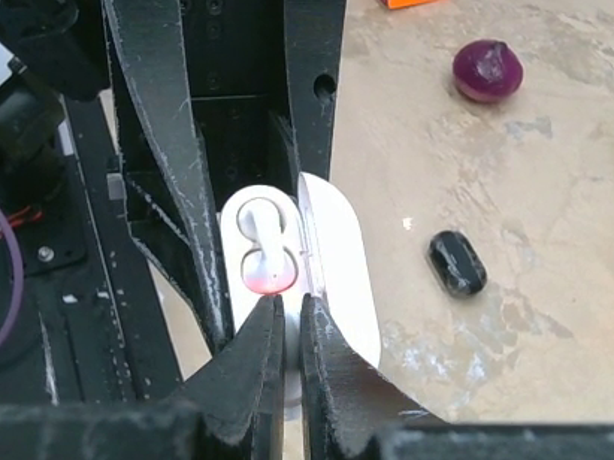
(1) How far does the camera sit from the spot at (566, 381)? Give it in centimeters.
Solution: Approximately 50.9 cm
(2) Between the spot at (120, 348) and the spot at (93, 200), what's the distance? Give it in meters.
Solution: Approximately 0.160 m
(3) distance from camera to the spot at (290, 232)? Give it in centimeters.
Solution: Approximately 16.6 cm
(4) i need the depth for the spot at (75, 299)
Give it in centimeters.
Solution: Approximately 52.2 cm
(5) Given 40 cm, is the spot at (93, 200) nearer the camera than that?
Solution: No
